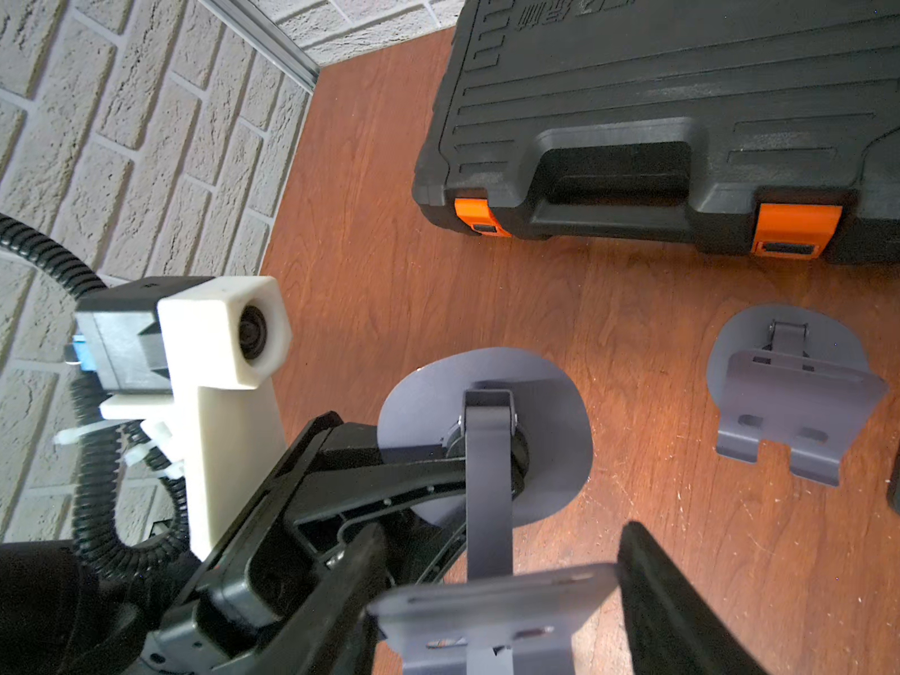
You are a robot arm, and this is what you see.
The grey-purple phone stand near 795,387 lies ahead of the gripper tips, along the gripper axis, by 9 centimeters.
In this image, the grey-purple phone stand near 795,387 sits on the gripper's right.
